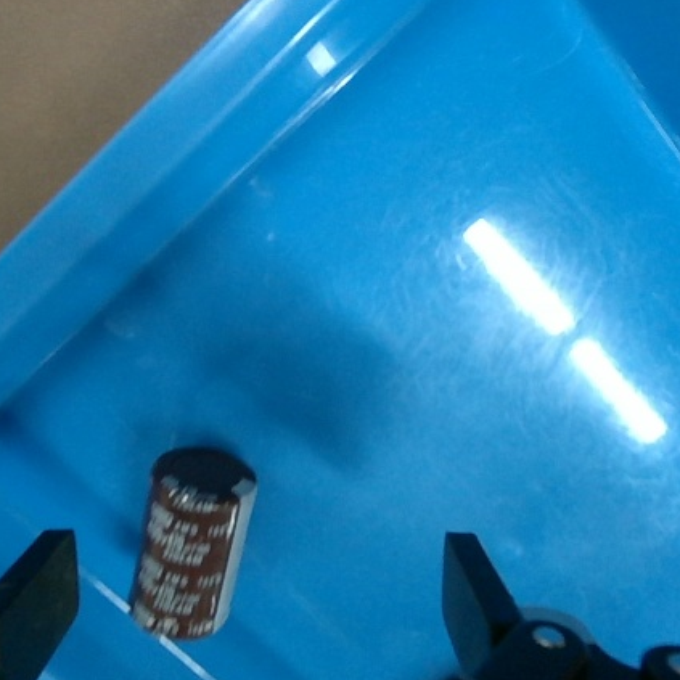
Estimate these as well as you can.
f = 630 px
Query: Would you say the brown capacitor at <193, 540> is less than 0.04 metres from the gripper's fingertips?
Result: yes
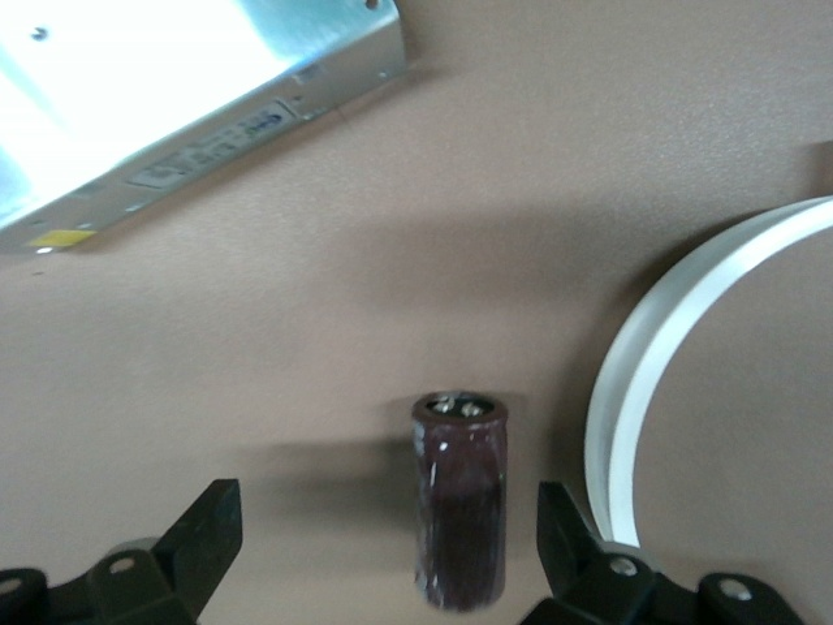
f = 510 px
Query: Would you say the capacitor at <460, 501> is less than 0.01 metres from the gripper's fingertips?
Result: no
